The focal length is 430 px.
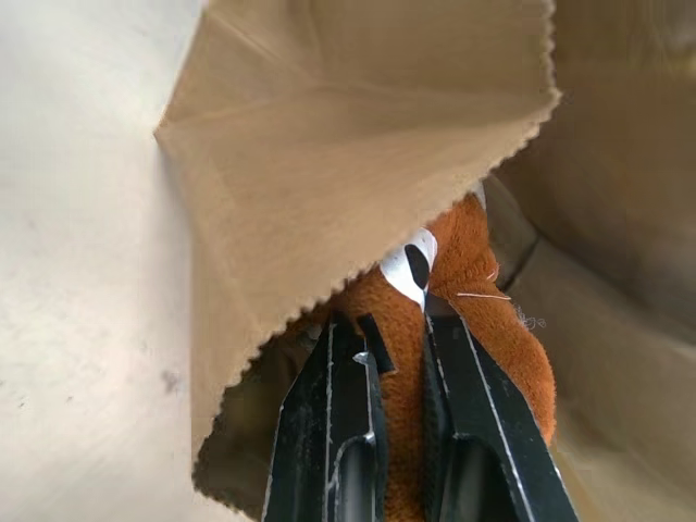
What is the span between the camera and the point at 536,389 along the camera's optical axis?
0.097 m

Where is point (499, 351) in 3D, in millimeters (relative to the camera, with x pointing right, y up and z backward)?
(37, -22, -102)

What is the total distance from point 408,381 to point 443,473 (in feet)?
0.050

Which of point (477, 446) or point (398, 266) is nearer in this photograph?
point (477, 446)

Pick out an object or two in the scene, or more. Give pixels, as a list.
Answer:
- brown-orange plush toy [477,327]

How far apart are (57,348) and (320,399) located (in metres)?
0.109

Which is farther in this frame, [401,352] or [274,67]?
[274,67]

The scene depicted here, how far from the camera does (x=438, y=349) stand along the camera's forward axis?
0.072 metres

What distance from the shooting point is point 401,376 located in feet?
0.241

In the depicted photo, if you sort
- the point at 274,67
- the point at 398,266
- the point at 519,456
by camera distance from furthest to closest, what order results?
1. the point at 274,67
2. the point at 398,266
3. the point at 519,456

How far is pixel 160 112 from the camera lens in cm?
15.9

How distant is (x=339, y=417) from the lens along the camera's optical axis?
6.3 cm

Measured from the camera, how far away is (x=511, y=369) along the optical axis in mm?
98

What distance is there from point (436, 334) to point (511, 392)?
1.5cm

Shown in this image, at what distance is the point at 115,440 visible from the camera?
142 millimetres

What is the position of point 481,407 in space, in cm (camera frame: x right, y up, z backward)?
(2.1, -2.2, -6.4)

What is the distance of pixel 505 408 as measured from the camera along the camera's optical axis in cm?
6.4
